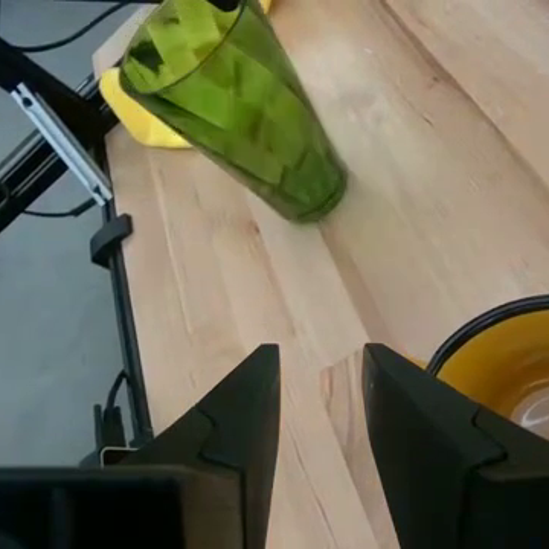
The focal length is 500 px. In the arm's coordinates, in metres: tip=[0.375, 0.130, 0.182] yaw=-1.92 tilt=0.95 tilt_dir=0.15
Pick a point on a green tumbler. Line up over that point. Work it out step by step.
Green tumbler: at (209, 75)
Spot straight below the gripper: (511, 446)
Offset right in the image ≈ -0.093 m
Offset up in the image ≈ 0.183 m
Image right, in the arm's axes = (cos(yaw), sin(yaw)) = (cos(-1.92), sin(-1.92)) = (-0.342, -0.940)
Image up, in the arm's axes = (-sin(yaw), cos(yaw)) = (0.940, -0.342)
Move = offset right × image right + offset up × image up = -0.093 × (-0.342, -0.940) + 0.183 × (0.940, -0.342) = (0.204, 0.025) m
Goal = tip + move = (0.375, 0.130) + (0.204, 0.025) = (0.579, 0.155) m
Distance to move = √(0.204² + 0.025²) = 0.206 m
Lined up to begin with (within 0.02 m)? 0.206 ≥ 0.02, so no
